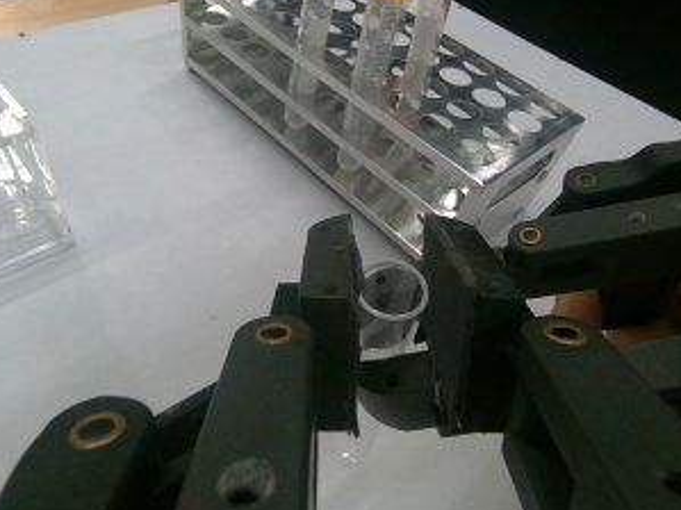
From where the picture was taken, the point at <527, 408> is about 7.3 centimeters away.
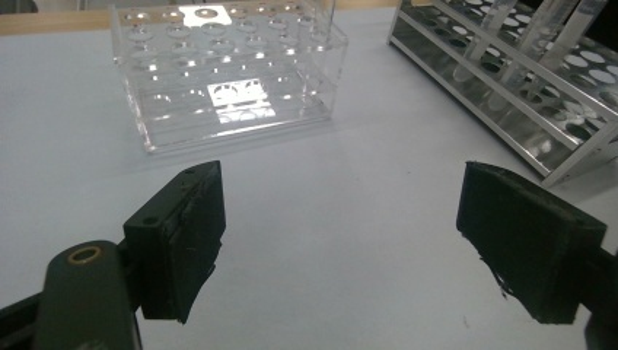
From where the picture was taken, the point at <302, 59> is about 23.0 centimeters away.
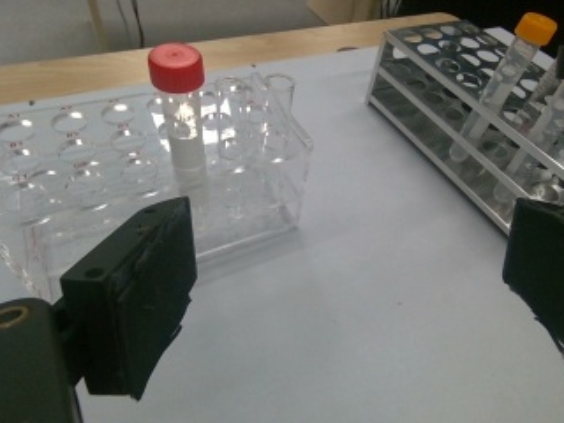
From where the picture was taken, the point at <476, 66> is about 29.0 centimeters away.
